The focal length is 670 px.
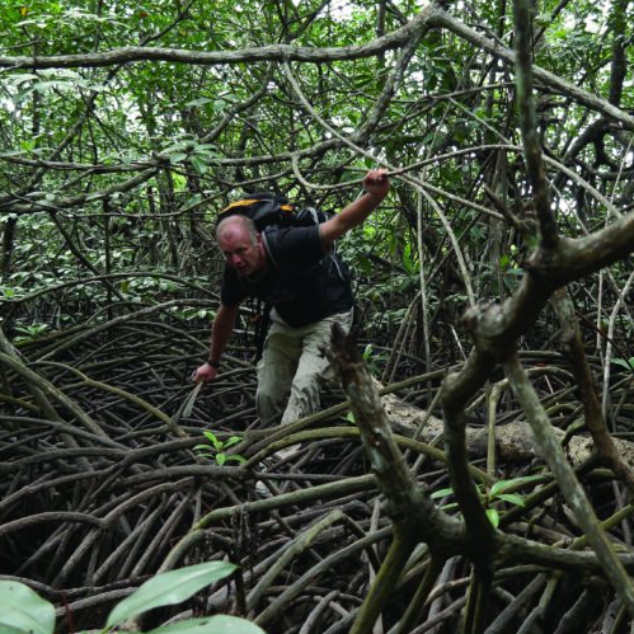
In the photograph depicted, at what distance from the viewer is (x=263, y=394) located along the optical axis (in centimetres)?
335

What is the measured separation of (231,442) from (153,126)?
9.39 ft

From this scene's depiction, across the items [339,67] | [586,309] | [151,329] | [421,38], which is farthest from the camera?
[339,67]

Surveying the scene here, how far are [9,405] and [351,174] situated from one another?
2209 millimetres

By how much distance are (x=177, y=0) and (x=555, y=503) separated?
3346 millimetres

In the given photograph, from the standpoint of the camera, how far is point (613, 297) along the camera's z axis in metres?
3.43

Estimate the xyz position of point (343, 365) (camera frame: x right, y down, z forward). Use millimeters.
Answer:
(28, 46, 671)

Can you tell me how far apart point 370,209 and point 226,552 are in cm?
136

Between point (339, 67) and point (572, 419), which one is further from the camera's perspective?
point (339, 67)

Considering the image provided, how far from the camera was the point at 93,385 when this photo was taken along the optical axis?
10.6 ft

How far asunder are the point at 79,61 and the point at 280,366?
1.64 metres

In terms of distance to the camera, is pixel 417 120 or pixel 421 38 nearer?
pixel 421 38

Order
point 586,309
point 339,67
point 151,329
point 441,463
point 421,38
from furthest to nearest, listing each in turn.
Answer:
point 339,67 > point 151,329 > point 586,309 > point 421,38 > point 441,463

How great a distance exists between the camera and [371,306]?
456 centimetres

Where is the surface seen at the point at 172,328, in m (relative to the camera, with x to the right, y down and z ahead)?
(-0.87, 0.06, 4.21)

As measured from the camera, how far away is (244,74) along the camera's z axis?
490 centimetres

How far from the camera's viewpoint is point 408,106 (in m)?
3.28

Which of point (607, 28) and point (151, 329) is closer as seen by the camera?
point (607, 28)

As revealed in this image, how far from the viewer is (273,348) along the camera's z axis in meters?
3.42

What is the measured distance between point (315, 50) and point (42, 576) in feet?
7.28

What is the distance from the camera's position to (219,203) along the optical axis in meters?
5.44

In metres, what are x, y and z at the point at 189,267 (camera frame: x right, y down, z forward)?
(-0.97, -0.39, 5.29)

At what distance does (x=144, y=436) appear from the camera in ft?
9.18
